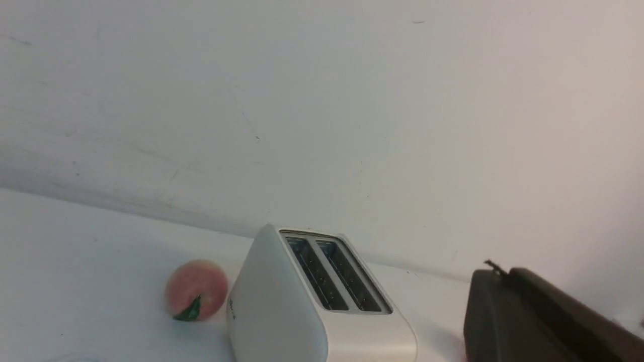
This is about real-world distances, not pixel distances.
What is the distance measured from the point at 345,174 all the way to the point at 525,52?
382 millimetres

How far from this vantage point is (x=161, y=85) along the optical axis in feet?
2.289

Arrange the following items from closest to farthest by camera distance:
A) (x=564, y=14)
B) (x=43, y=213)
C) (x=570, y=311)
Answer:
1. (x=570, y=311)
2. (x=43, y=213)
3. (x=564, y=14)

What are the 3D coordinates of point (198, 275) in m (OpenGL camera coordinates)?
(-0.157, -0.111, -0.568)

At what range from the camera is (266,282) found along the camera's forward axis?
51.3cm

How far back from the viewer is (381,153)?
84.3 centimetres

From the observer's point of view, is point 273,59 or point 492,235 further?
point 492,235

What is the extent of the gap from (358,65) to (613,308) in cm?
100.4

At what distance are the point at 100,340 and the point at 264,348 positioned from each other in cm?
18.9

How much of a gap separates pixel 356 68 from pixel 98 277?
49.5cm

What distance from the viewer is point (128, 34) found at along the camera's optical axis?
65.4 centimetres

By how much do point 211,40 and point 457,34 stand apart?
0.397 metres

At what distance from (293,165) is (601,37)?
0.600 m

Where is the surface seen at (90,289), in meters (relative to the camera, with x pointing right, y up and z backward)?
(-0.296, -0.130, -0.579)

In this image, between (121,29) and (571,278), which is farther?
(571,278)

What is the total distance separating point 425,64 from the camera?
771 mm

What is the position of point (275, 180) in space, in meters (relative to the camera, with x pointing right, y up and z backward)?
(-0.088, 0.012, -0.819)

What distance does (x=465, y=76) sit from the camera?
2.621ft

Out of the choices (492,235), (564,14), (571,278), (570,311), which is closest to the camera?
(570,311)

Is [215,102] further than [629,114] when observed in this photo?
No

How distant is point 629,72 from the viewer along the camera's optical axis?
2.853ft

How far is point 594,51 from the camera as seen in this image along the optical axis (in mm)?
830

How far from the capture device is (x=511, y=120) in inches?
34.20
